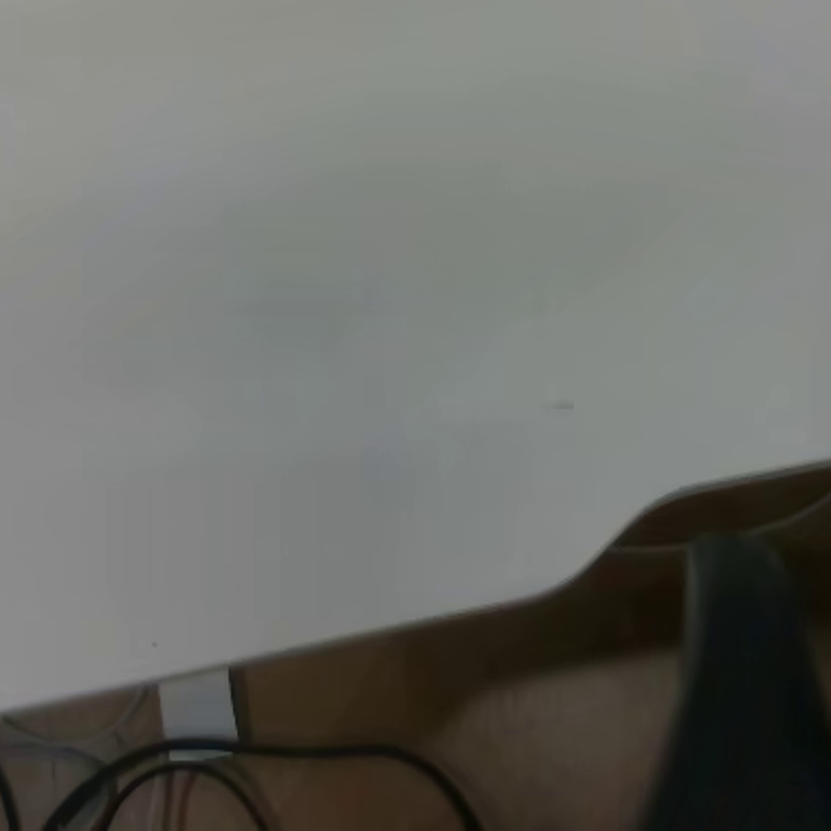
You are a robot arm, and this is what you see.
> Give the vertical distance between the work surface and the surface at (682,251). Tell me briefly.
Measured up from the work surface, the surface at (682,251) is at 0.0 inches.
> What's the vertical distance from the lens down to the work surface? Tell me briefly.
The camera is 18.2 inches above the work surface.
